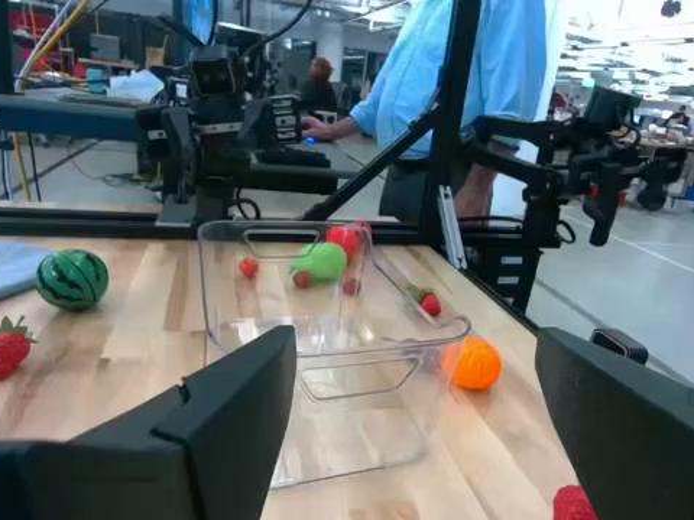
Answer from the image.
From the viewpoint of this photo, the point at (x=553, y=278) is 2388 mm away.
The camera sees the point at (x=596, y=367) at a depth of 80 mm.
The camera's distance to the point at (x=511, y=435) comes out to 316 mm.
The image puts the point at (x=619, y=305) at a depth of 2215 mm.
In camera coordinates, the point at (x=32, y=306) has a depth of 385 mm.
